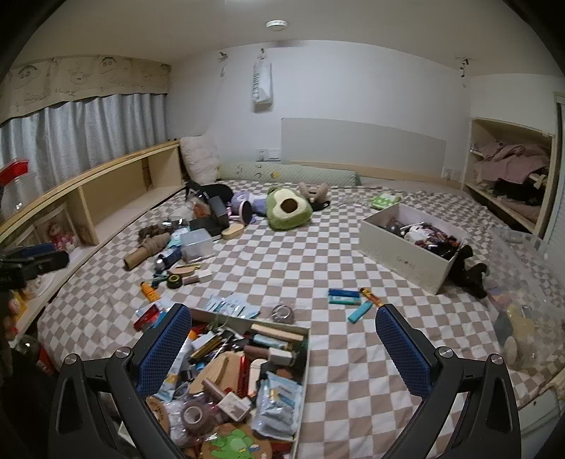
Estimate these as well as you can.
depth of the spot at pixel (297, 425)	23.3 centimeters
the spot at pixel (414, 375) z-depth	6.4 centimeters
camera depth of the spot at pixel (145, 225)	80.7 centimeters
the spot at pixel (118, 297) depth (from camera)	45.8 centimeters
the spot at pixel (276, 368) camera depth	34.1 centimeters
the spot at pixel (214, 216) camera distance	78.6 centimeters
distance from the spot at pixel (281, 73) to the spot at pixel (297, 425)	157.8 centimeters
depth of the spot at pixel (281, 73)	107.4 centimeters
